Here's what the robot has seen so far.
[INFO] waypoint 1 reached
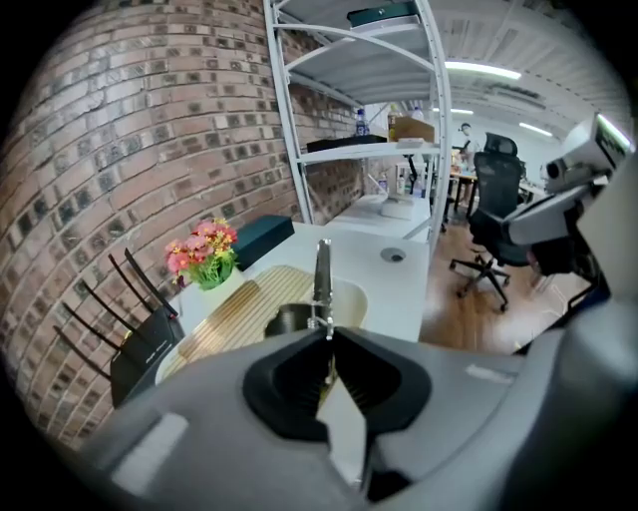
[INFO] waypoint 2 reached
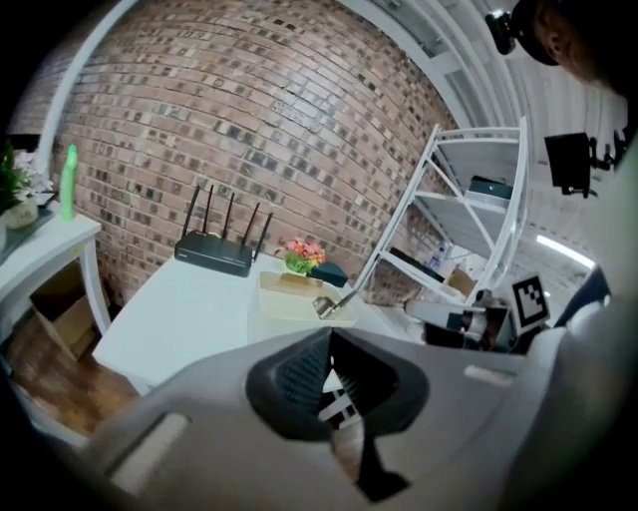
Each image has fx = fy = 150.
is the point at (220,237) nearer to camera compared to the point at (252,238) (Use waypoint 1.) yep
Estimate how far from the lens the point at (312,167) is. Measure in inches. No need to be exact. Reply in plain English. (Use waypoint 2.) The camera sees the point at (312,167) at a depth of 24 inches.
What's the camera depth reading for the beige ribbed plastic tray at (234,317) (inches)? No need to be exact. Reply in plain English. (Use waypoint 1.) From the look of it, the beige ribbed plastic tray at (234,317) is 5 inches from the camera.
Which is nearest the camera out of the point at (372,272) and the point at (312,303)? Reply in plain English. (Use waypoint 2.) Of the point at (372,272) and the point at (312,303), the shallower in depth is the point at (312,303).
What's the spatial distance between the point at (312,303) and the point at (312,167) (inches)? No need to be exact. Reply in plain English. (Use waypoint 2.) Going straight from the point at (312,303) to the point at (312,167) covers 23 inches.
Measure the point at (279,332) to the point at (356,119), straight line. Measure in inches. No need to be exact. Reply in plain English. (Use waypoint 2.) Between the point at (279,332) and the point at (356,119), the distance is 35 inches.
